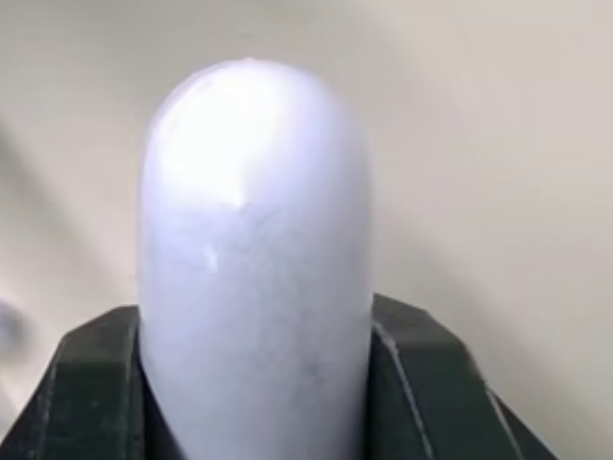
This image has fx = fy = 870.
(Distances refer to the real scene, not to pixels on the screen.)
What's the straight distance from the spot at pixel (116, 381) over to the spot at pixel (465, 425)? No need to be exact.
0.03m
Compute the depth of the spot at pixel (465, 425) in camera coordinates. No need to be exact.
0.07m
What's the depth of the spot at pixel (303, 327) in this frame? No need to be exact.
0.07m
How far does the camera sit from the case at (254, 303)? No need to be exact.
0.07m
